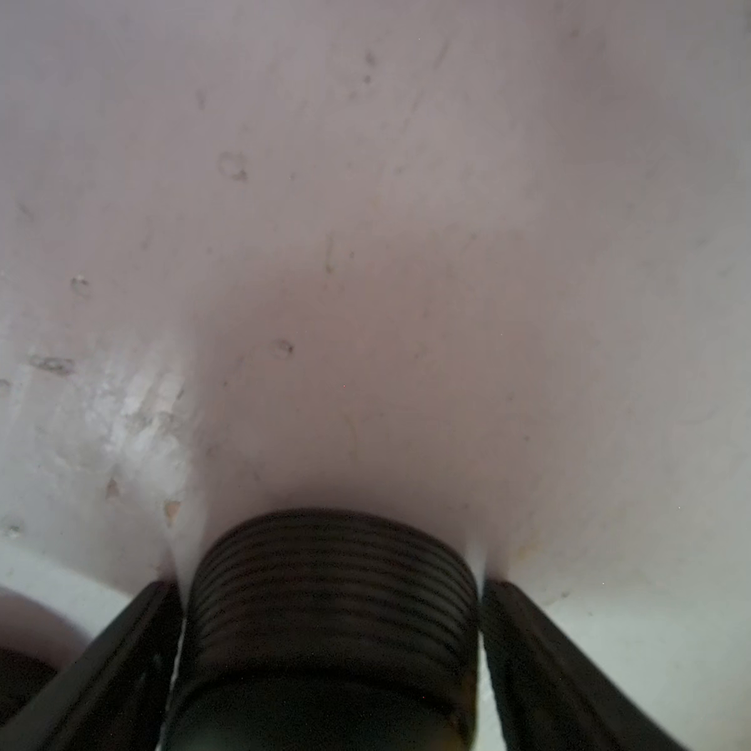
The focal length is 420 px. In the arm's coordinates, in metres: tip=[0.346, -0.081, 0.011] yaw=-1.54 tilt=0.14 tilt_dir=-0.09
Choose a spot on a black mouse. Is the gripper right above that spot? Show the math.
Black mouse: at (328, 586)
Spot straight below the gripper: (326, 601)
Error right in the picture ≈ 0.001 m
Error up in the picture ≈ 0.018 m
Picture right, in the arm's axes = (cos(yaw), sin(yaw)) = (cos(-1.54), sin(-1.54)) = (0.031, -1.000)
Picture up, in the arm's axes = (-sin(yaw), cos(yaw)) = (1.000, 0.031)
Move = error right · picture right + error up · picture up = 0.001 · (0.031, -1.000) + 0.018 · (1.000, 0.031) = (0.018, 0.000) m
New position = tip + move = (0.346, -0.081) + (0.018, 0.000) = (0.364, -0.081) m
Distance to move = √(0.018² + 0.000²) = 0.018 m
Lined up (within 0.02 m)? 0.018 < 0.02, so yes
